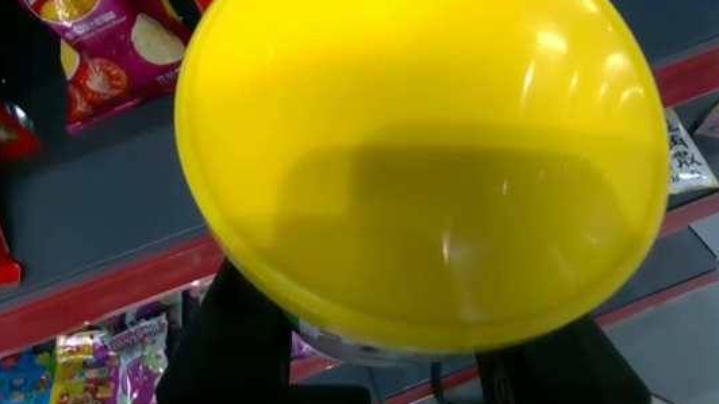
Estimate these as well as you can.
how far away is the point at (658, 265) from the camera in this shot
1087mm
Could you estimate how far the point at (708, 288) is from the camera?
1124mm
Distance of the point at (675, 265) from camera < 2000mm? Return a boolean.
true
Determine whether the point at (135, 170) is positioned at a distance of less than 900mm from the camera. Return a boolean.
true
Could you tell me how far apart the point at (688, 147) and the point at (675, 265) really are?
437mm
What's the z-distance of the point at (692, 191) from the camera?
753mm
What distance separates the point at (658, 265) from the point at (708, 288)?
162mm
